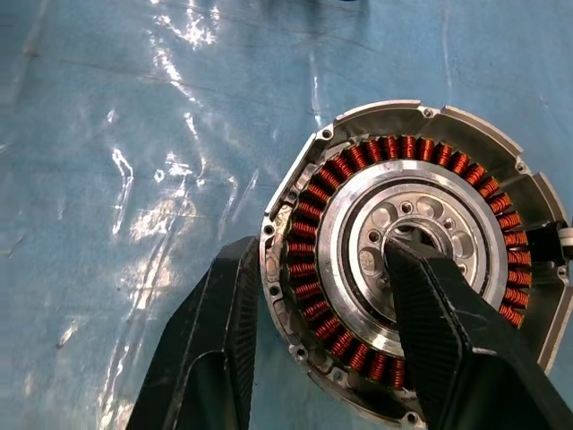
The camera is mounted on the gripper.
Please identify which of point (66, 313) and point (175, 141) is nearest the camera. point (66, 313)
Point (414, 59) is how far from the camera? 7.3 inches
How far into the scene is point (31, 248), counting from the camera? 4.2 inches
